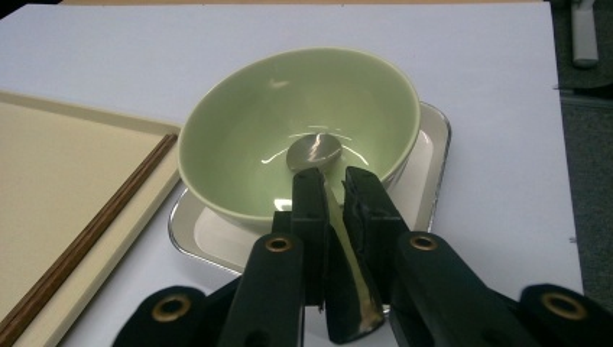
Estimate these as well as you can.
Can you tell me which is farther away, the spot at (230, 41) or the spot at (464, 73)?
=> the spot at (230, 41)
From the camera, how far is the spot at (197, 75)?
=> ~13in
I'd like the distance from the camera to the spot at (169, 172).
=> ~10in
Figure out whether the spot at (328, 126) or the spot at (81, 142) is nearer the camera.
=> the spot at (328, 126)
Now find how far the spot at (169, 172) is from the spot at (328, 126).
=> ~5in
